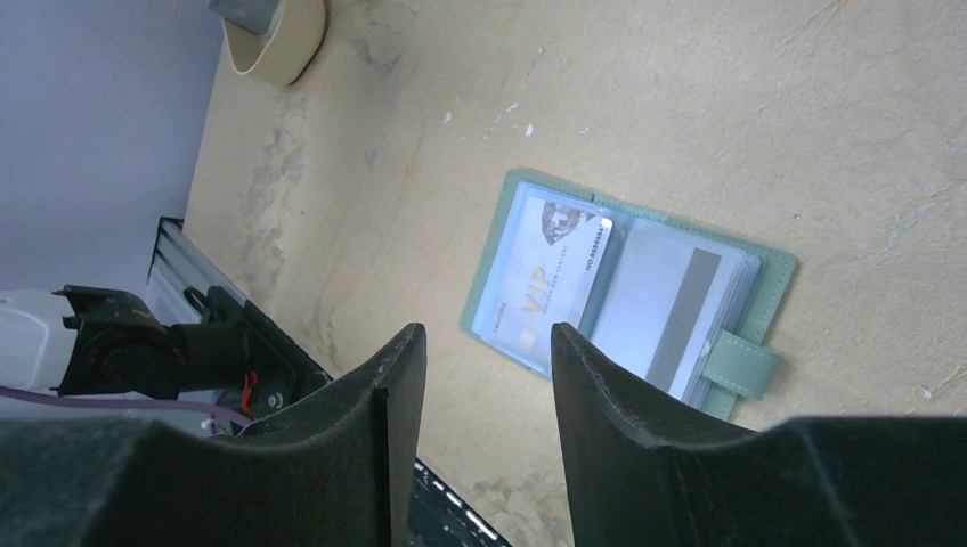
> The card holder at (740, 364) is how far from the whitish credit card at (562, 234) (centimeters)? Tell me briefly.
It's about 10.7 centimetres.
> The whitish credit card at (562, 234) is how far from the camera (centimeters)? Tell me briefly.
About 26.4 centimetres from the camera.
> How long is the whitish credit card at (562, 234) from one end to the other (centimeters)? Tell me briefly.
About 8.6 centimetres, I think.
